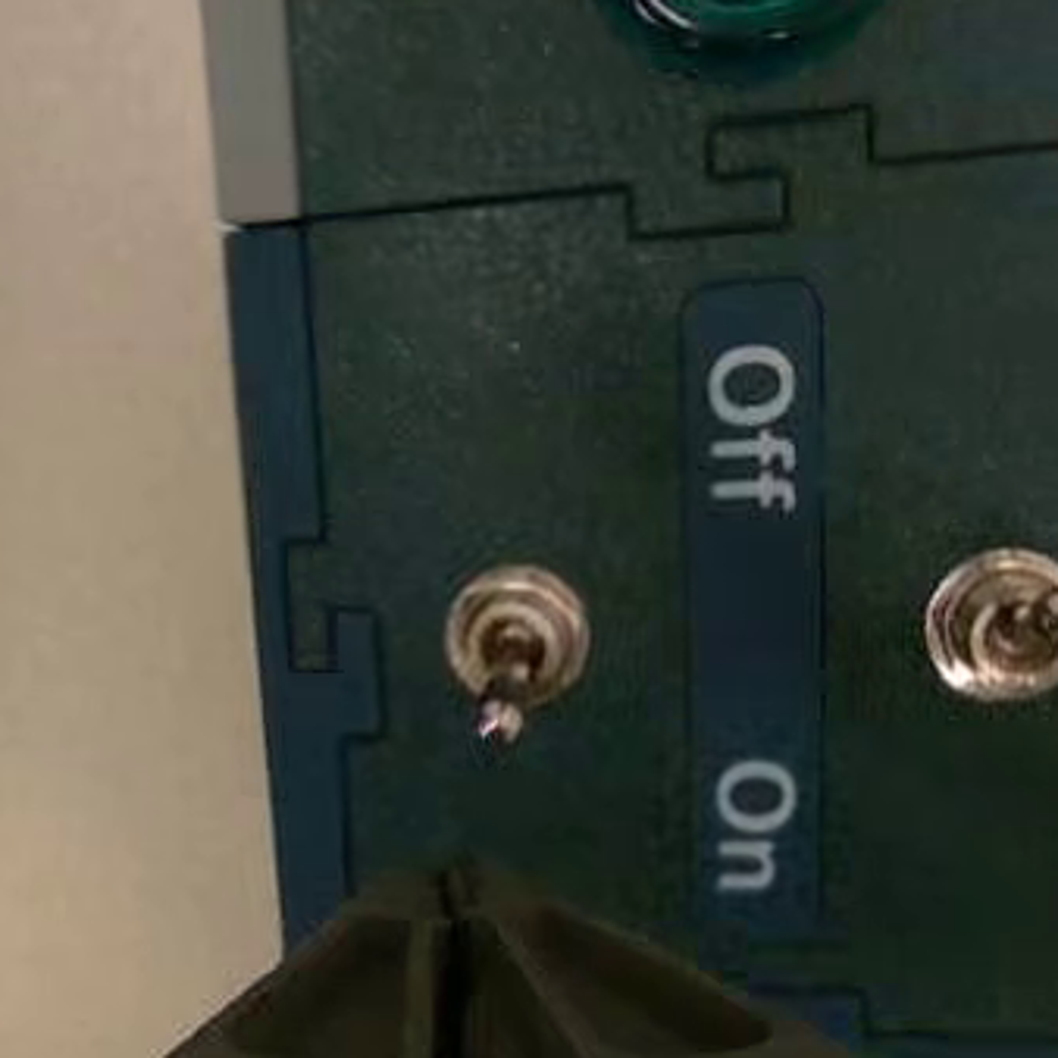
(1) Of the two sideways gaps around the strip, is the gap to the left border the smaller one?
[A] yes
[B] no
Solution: B
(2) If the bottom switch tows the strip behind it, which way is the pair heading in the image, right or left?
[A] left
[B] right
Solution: A
